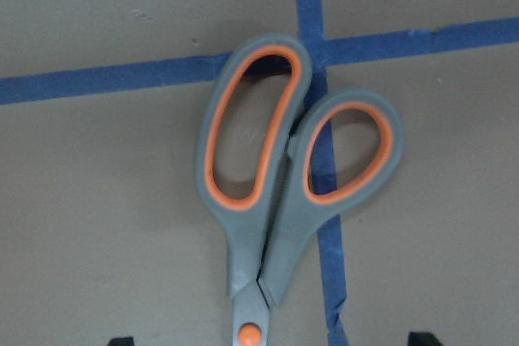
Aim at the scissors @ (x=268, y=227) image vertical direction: up
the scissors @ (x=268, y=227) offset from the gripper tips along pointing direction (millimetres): 27
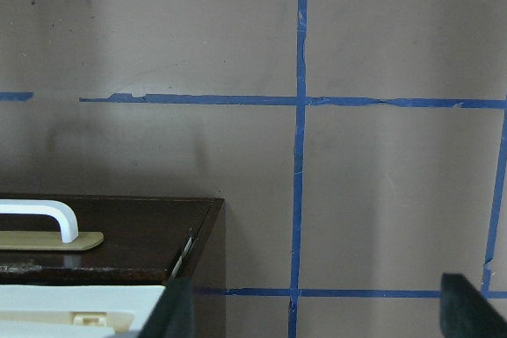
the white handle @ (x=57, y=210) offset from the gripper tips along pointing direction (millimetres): 195
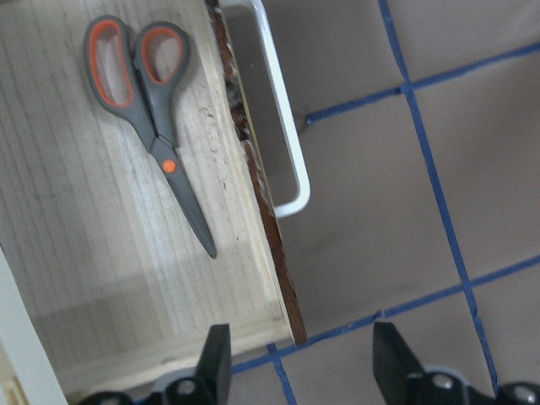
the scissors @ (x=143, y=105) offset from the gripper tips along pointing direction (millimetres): 152
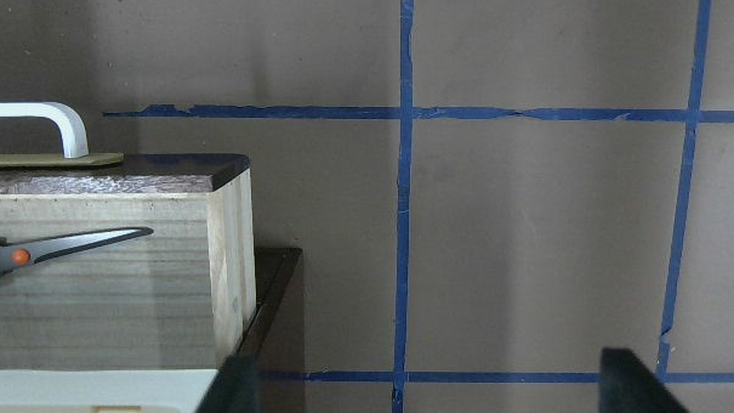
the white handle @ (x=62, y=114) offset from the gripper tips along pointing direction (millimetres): 196
